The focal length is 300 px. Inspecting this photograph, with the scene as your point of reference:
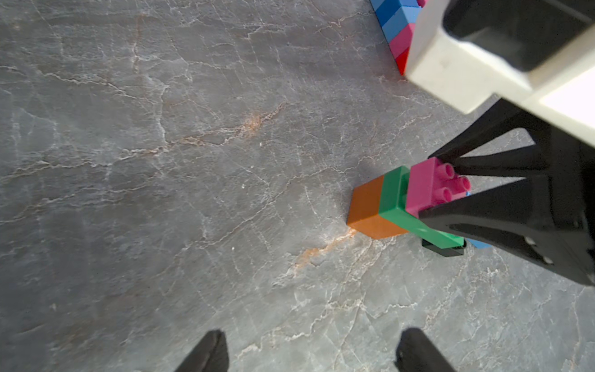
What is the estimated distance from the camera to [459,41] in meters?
0.078

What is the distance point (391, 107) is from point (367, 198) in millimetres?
121

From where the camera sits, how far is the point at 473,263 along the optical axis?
30.1 cm

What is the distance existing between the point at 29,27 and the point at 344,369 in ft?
0.922

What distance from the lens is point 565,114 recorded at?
3.09 inches

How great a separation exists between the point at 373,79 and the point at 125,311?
273 mm

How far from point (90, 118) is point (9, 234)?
68 mm

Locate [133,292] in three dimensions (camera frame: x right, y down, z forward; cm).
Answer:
(-8.9, 5.4, 17.1)

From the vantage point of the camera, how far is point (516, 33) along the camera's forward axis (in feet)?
0.231

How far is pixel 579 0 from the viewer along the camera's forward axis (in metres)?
0.061

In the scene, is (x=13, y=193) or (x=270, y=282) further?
(x=270, y=282)

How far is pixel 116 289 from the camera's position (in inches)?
6.61

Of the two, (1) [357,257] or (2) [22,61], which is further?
(1) [357,257]

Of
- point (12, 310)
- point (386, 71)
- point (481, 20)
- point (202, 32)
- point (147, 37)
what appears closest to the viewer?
point (481, 20)

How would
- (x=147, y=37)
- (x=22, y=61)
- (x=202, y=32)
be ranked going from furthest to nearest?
(x=202, y=32), (x=147, y=37), (x=22, y=61)

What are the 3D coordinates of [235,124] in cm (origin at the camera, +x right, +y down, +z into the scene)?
(-4.5, -4.3, 22.4)

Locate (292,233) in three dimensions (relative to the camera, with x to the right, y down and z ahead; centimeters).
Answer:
(-0.3, 3.2, 22.2)

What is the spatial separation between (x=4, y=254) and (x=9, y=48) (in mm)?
107

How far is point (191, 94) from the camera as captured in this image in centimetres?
21.4

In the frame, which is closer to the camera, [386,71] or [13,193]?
[13,193]

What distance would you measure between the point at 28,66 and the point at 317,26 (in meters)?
0.222

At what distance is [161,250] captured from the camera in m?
0.182

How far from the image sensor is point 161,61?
210 millimetres
